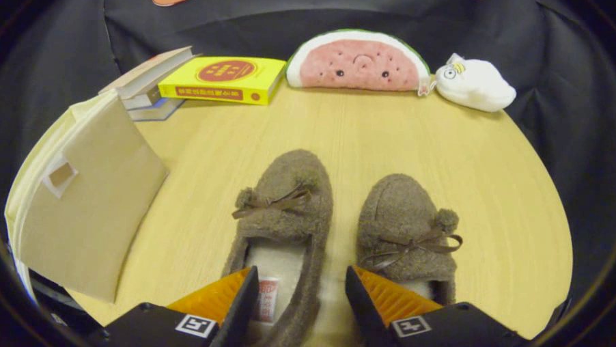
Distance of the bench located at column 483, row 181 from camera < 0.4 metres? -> Yes
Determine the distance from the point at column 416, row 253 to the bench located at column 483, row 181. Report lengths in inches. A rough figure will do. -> ~9 inches
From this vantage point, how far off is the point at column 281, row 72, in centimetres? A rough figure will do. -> ~47 centimetres
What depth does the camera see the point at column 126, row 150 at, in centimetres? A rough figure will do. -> ~19 centimetres
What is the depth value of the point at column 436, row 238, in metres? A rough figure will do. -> ~0.14 metres
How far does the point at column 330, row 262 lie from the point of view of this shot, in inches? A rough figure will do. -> ~7 inches
